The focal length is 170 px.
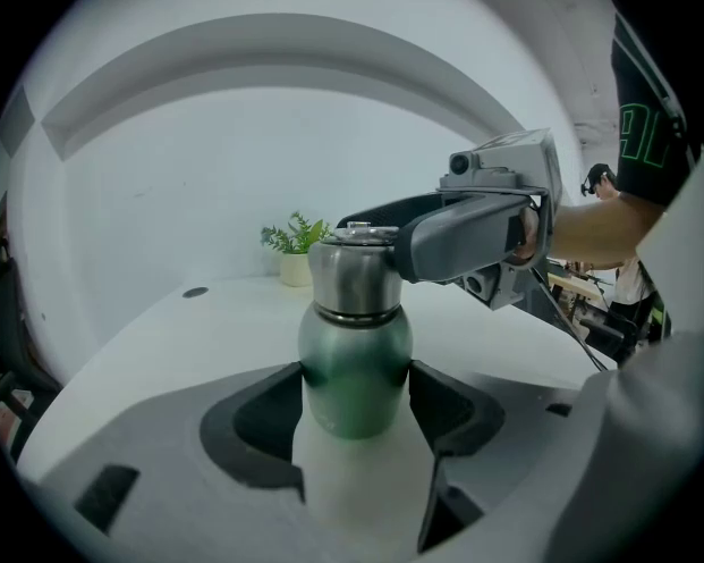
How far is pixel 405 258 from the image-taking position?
0.062 m

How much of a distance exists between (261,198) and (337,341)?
1.535 feet

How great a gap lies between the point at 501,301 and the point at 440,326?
5.79 inches

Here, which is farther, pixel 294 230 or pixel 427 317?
pixel 294 230

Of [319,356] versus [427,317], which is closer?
[319,356]

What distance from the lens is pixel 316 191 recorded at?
0.435 m

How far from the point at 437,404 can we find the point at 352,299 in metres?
0.060

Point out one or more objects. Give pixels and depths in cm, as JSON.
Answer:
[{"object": "travel cup", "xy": [356, 377], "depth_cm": 8.4}]

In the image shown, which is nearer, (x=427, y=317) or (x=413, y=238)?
(x=413, y=238)

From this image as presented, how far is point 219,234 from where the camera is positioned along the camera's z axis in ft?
1.281

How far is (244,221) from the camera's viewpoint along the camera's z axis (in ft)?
1.324

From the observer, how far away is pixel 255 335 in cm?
22.5

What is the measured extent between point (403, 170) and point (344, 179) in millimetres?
201

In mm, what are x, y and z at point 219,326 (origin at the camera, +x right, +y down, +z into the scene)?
(-214, 72, 233)

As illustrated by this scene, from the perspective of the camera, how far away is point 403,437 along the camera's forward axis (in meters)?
0.103

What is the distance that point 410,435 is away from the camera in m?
0.104

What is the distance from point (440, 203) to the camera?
0.135 meters

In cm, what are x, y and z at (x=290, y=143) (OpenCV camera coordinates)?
(-16.6, -37.0, 37.2)
